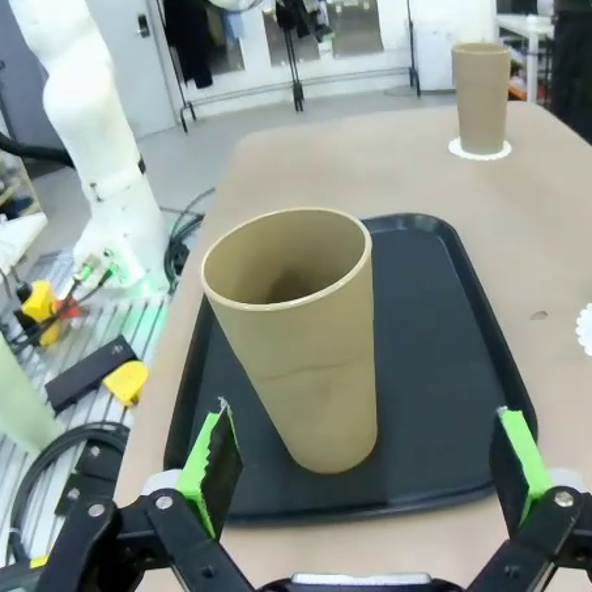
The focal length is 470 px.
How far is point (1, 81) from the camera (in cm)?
327.5
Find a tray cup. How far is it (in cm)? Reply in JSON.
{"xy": [288, 279], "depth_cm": 28.3}
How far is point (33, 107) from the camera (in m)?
3.519
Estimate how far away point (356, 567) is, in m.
0.251
